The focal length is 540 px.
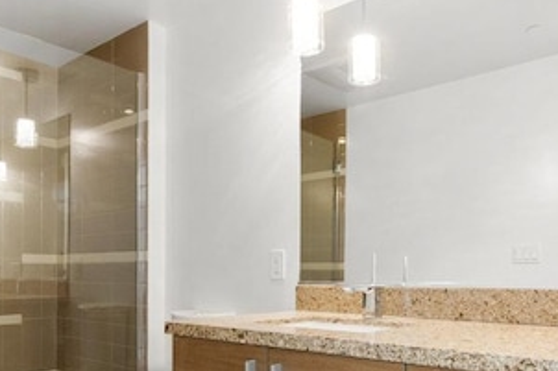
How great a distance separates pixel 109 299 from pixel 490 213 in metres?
2.06

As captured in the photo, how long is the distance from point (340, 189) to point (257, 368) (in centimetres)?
86

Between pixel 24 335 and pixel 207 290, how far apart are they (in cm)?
110

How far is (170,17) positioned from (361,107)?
4.23 ft

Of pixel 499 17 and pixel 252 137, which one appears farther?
pixel 252 137

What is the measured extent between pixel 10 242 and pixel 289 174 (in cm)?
158

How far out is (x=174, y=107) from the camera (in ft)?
9.25

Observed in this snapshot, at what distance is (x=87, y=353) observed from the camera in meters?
2.87

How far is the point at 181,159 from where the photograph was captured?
9.00 ft

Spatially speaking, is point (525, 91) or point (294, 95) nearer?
point (525, 91)

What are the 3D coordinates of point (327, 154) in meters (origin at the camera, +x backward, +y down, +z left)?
(-2.06, -0.11, -0.19)

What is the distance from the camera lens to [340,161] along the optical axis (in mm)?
2013

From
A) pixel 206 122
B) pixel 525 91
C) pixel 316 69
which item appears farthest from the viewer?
pixel 206 122

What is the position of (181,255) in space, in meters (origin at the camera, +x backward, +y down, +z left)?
(-2.70, 0.36, 0.48)

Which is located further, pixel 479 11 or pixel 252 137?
pixel 252 137

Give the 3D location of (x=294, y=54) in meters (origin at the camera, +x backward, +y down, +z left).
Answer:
(-2.20, -0.50, -0.07)

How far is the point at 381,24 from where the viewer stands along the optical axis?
1973 millimetres

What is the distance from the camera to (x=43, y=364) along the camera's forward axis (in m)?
2.89

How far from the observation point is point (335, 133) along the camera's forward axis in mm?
2047

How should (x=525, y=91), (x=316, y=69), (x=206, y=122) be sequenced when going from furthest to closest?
1. (x=206, y=122)
2. (x=316, y=69)
3. (x=525, y=91)

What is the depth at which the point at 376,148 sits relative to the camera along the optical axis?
1912 millimetres

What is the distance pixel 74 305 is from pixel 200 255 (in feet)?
2.86

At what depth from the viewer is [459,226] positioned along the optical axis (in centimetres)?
165
